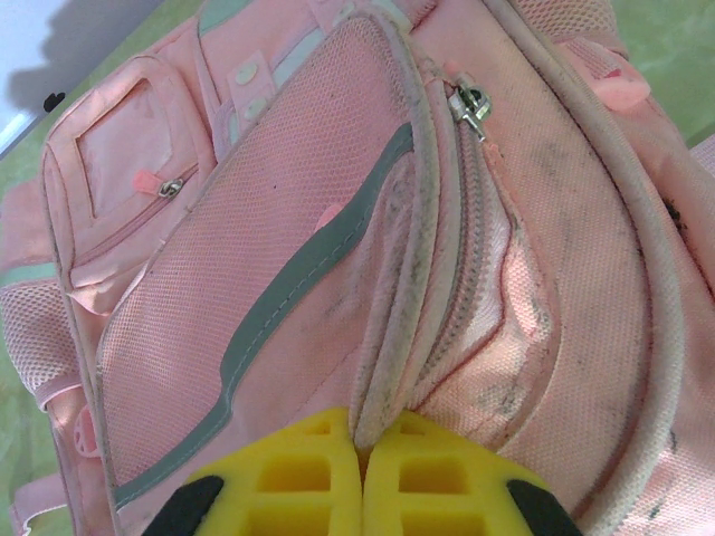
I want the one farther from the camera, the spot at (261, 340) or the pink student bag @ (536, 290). The spot at (261, 340) is more distant.
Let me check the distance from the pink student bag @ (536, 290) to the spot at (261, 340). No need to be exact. Just about 8 centimetres.
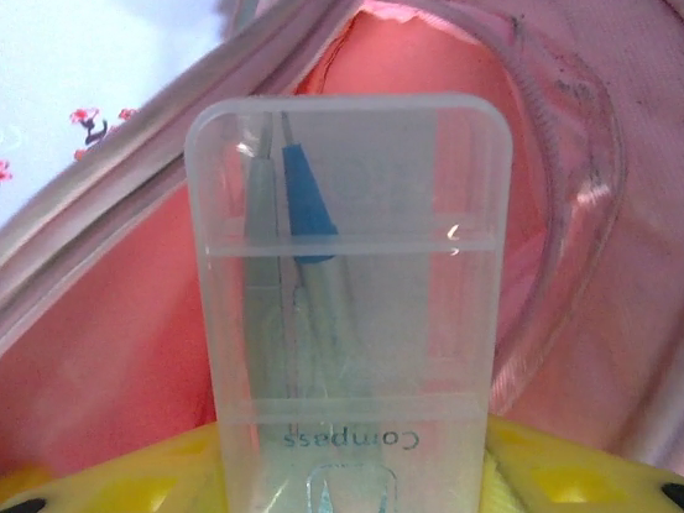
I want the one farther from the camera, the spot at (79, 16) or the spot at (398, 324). The spot at (79, 16) is more distant.
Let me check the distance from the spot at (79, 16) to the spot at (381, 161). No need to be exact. Just about 45 centimetres.
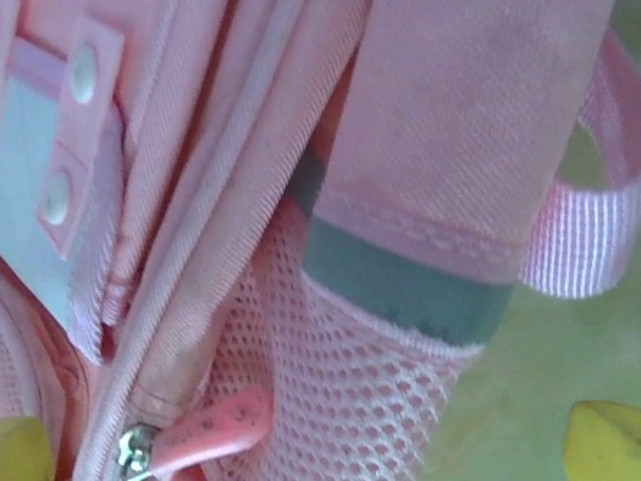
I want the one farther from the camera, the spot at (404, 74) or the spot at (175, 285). The spot at (175, 285) is more distant.
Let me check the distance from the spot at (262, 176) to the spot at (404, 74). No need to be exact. Just about 3 centimetres.
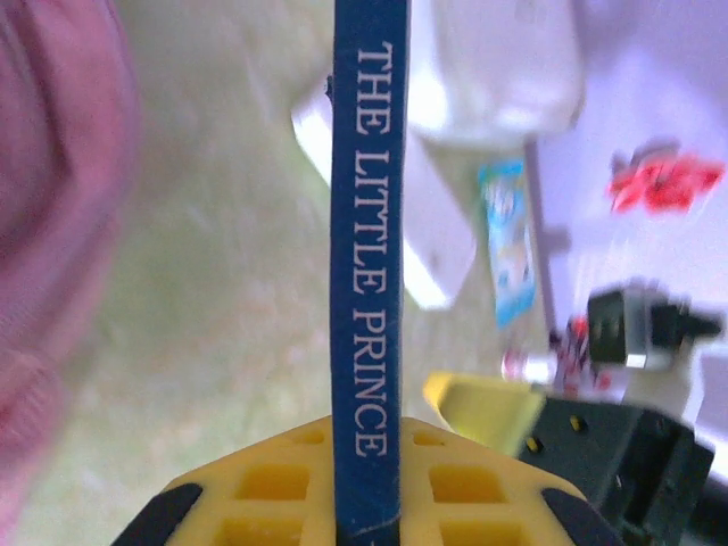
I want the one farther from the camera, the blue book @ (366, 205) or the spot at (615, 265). The spot at (615, 265) is more distant.
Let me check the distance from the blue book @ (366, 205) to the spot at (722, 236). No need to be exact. Just about 59 centimetres.
